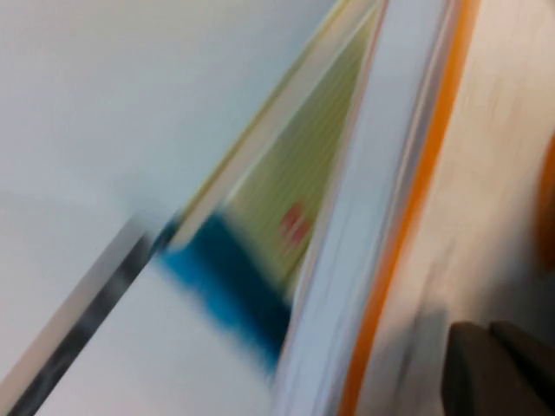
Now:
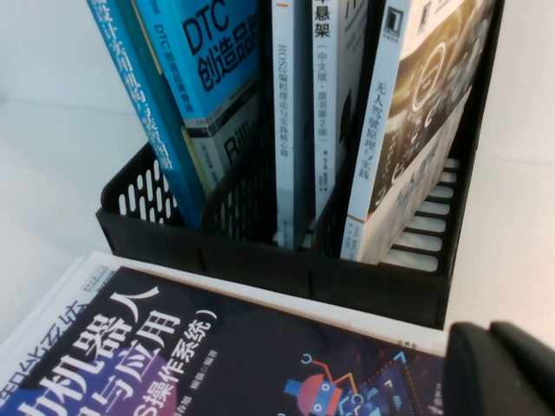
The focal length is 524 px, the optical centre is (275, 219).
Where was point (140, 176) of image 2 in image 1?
out of view
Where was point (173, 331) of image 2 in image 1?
out of view
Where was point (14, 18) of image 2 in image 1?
[181, 154]
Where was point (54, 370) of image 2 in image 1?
out of view
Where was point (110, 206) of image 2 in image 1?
out of view
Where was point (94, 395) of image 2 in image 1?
out of view
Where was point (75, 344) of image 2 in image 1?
out of view
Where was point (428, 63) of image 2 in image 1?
out of view
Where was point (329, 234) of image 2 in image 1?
out of view
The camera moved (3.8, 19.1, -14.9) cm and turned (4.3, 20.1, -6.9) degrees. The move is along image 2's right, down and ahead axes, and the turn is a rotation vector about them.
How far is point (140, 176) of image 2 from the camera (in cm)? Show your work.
Match in image 1: out of view, so can't triangulate
Estimated depth: about 43.3 cm
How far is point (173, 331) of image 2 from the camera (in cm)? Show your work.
Match in image 1: out of view, so can't triangulate
Estimated depth: about 32.8 cm
